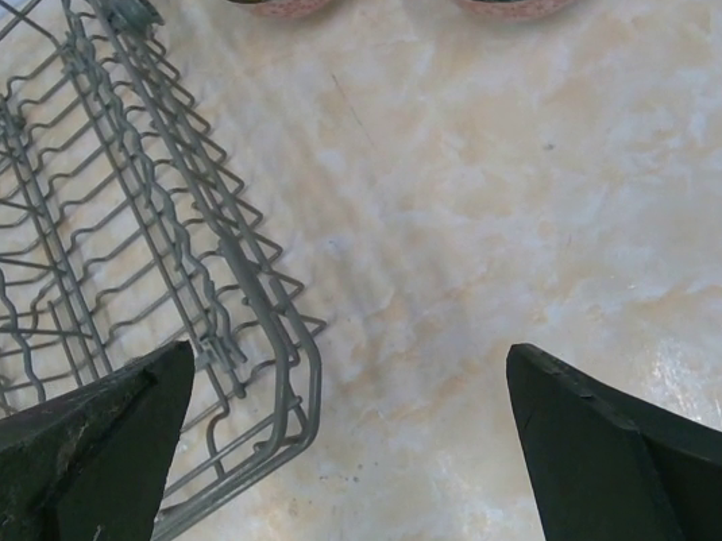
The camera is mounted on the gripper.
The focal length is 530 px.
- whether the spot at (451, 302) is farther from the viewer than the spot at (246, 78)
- no
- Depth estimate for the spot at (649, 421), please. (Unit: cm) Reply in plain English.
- Maybe 8.9 centimeters.
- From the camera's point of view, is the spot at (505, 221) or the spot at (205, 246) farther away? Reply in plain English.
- It's the spot at (205, 246).
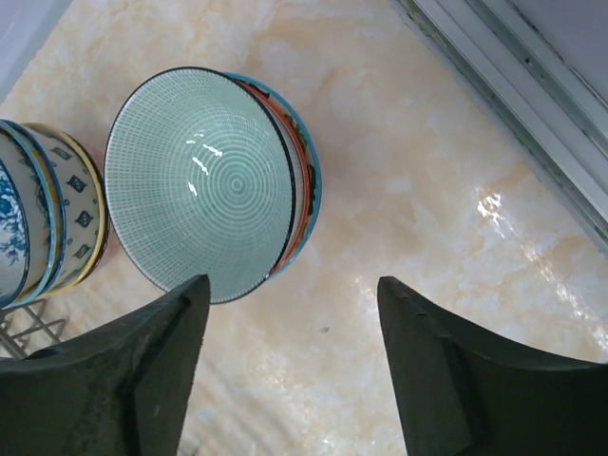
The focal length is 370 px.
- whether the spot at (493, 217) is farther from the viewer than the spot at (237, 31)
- no
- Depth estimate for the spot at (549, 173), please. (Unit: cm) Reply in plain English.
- Maybe 21.5 centimeters.
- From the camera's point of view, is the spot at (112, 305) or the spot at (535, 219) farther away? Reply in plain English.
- It's the spot at (112, 305).
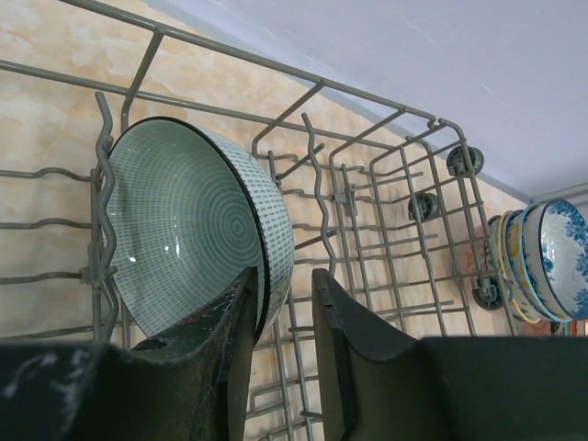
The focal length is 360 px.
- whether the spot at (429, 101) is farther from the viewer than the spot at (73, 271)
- yes
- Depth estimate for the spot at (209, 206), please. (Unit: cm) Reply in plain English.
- Maybe 19.6 centimeters.
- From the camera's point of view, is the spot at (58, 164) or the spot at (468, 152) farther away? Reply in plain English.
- It's the spot at (468, 152).
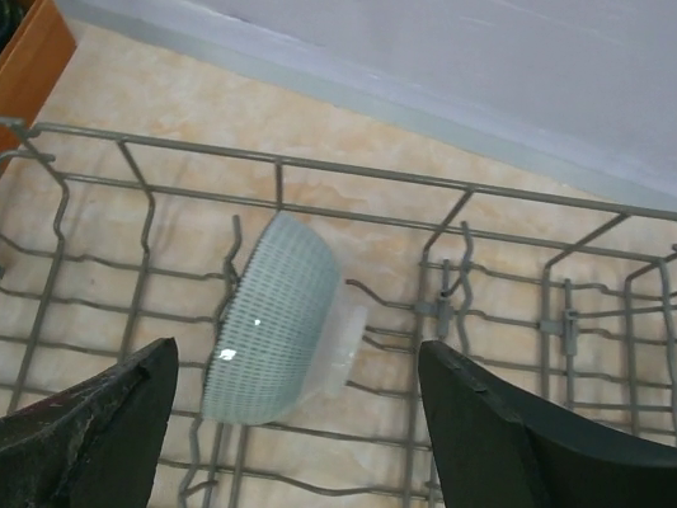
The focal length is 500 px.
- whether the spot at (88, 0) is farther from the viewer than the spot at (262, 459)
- yes
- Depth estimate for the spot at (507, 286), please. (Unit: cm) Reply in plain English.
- Maybe 34.4 centimeters.
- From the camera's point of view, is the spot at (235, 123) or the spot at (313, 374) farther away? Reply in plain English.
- It's the spot at (235, 123).
